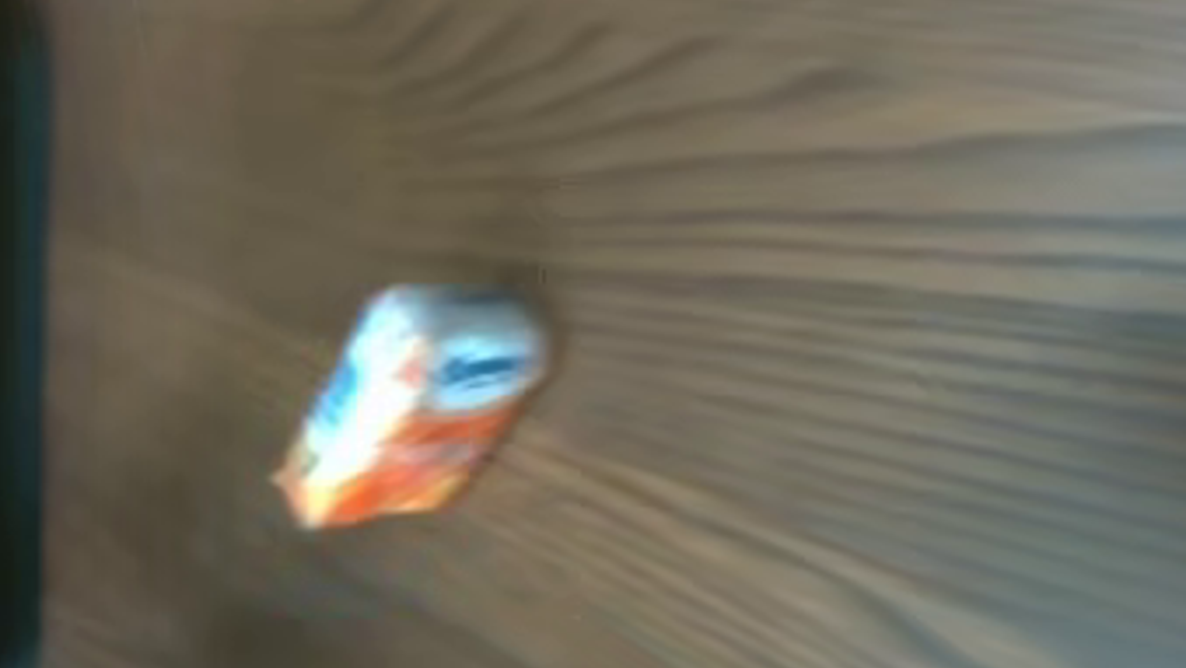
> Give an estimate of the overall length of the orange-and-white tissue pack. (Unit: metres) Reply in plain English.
close to 0.083m
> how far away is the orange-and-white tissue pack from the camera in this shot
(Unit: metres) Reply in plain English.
Estimated at 0.306m.
